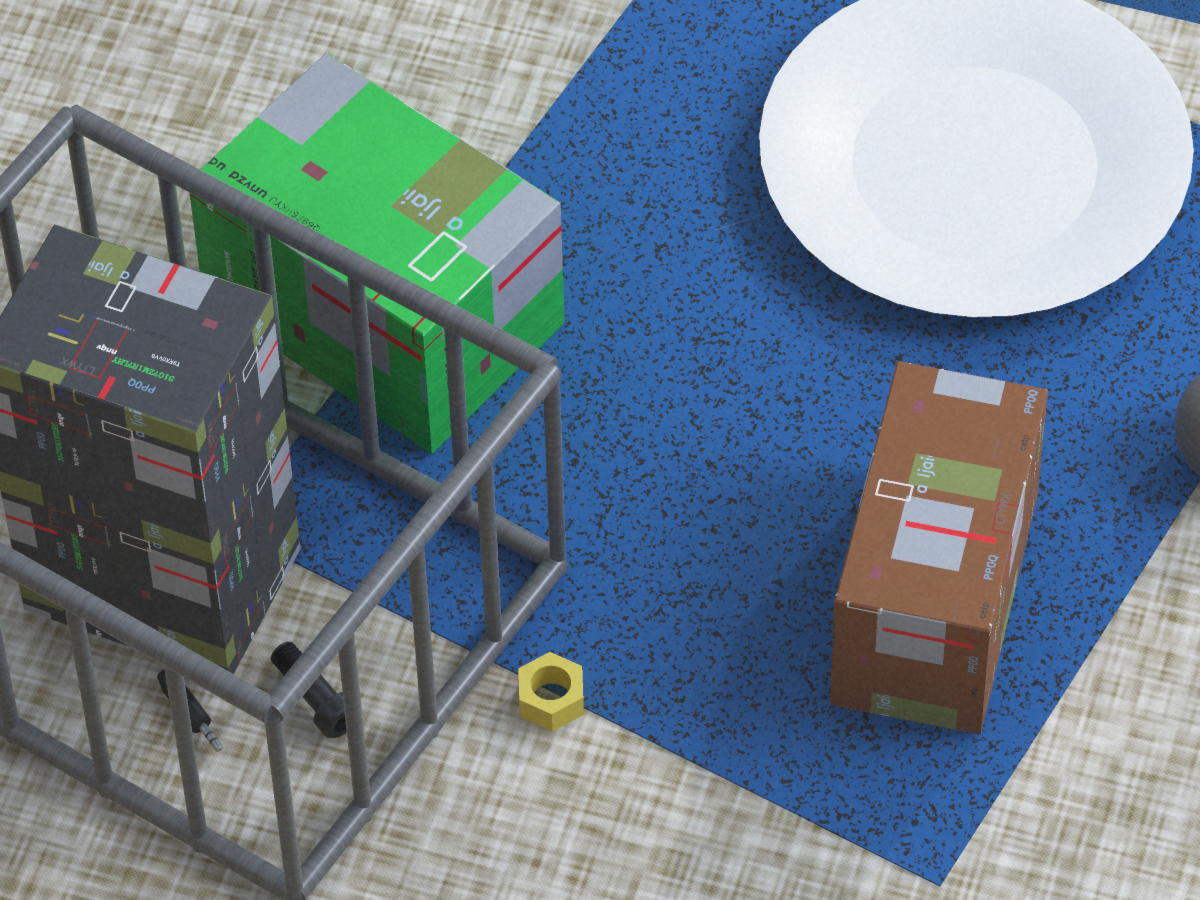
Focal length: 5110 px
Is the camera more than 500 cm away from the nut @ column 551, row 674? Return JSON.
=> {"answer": false}
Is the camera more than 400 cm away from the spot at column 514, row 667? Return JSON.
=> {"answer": false}
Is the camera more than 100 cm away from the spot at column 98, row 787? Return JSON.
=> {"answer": true}
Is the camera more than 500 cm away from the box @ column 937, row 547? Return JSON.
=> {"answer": false}
